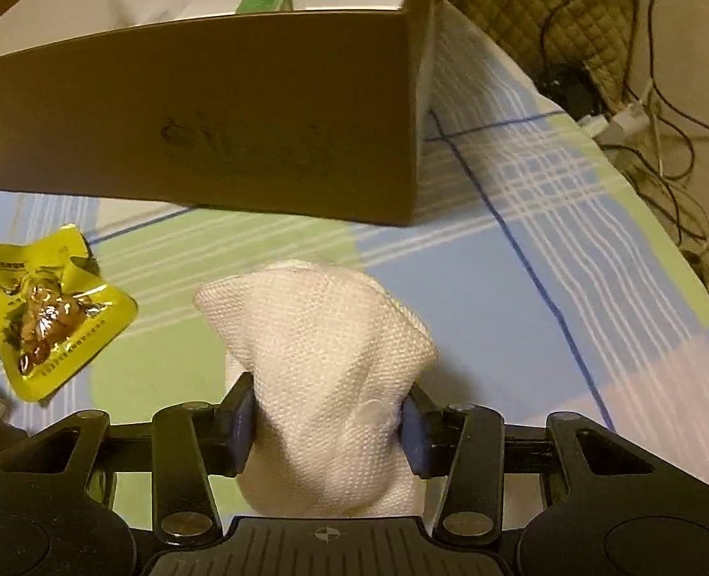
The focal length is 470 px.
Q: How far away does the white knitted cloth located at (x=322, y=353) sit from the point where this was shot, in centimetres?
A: 12.0 cm
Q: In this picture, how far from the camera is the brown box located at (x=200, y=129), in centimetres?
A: 20.9 cm
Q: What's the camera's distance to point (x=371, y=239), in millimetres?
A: 243 mm
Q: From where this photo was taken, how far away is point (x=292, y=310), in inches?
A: 4.9 in
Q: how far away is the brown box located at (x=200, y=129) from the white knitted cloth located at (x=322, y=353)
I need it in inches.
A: 5.6 in
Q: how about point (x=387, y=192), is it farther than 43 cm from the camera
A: nope
